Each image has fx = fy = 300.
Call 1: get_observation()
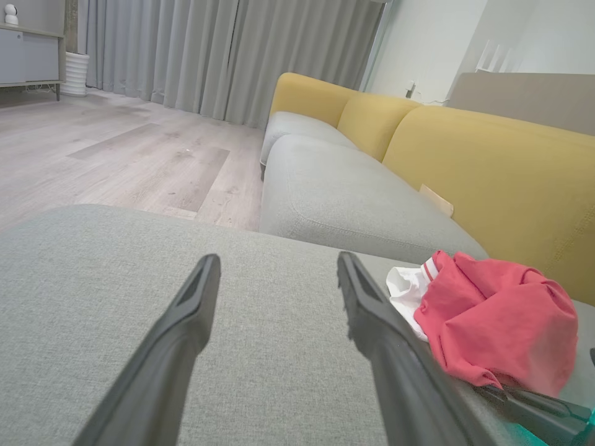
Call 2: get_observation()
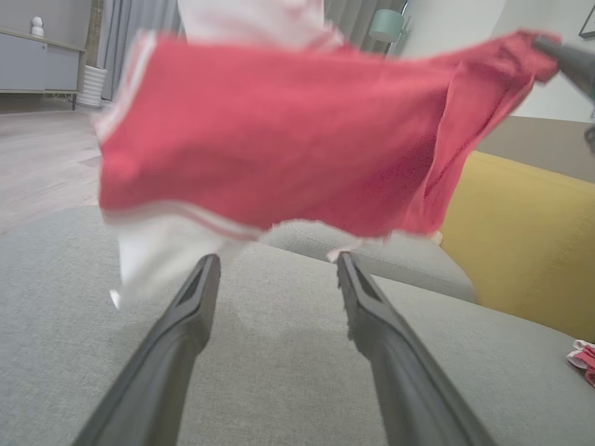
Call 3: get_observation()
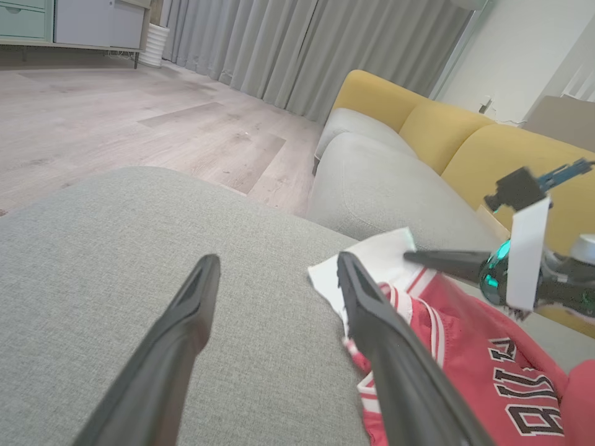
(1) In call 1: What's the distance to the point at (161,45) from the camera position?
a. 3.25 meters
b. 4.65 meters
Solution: a
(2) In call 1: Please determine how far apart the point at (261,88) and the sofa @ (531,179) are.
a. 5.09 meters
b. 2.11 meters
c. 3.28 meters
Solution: c
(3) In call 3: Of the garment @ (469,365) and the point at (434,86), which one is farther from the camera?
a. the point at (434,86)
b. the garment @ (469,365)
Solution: a
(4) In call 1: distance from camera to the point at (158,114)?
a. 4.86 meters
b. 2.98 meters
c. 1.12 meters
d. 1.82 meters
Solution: b
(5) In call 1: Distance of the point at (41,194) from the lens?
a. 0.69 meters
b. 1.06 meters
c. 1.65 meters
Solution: b
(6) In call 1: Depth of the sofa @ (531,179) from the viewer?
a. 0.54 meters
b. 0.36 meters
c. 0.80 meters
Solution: c
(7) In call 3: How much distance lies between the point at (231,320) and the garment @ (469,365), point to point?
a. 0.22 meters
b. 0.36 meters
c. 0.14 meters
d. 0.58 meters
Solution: a
